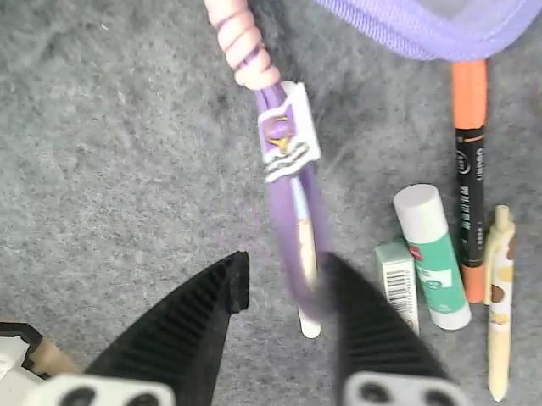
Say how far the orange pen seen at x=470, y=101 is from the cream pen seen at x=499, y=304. approx. 0.117m
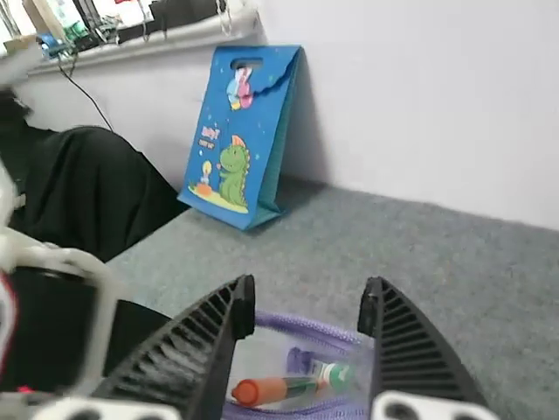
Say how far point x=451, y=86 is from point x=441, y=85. approx. 0.011m
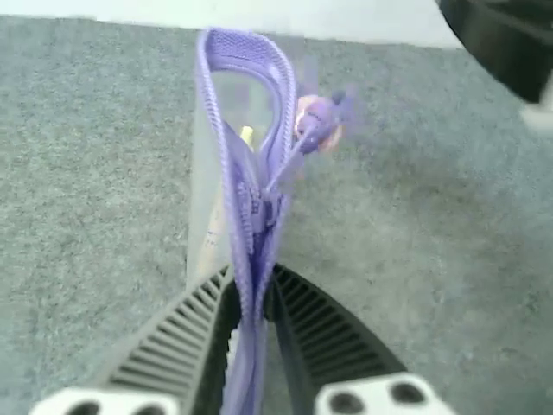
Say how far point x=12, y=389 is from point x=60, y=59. approx. 0.327m
